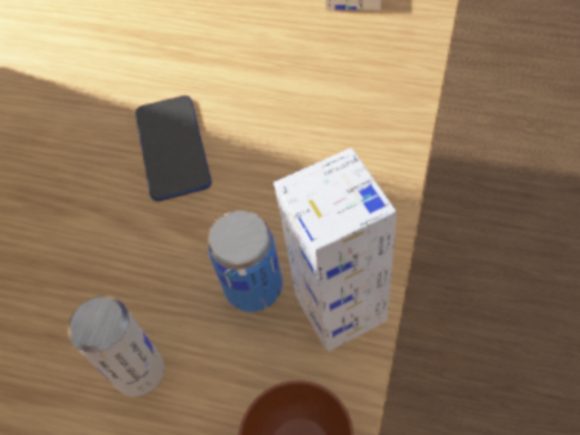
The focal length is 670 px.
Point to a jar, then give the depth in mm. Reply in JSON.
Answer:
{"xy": [245, 260], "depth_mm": 631}

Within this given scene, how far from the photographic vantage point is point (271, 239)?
0.661m

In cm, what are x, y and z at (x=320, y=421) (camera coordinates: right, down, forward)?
(3.1, 19.8, 64.8)

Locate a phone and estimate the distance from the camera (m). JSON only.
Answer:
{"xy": [173, 148], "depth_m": 0.844}

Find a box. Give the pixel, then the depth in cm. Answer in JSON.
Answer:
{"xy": [339, 246], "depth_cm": 52.2}

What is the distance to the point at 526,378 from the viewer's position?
143.9 centimetres

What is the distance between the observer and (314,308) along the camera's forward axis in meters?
0.638

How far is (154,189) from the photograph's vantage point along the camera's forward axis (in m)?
0.812

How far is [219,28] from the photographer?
3.163 feet

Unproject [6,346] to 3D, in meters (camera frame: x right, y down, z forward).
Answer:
(-0.300, 0.138, 0.730)

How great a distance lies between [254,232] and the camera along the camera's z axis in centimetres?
64.5

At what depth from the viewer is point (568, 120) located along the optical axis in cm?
180.1

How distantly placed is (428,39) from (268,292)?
450 millimetres

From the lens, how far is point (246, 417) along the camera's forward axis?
24.39 inches
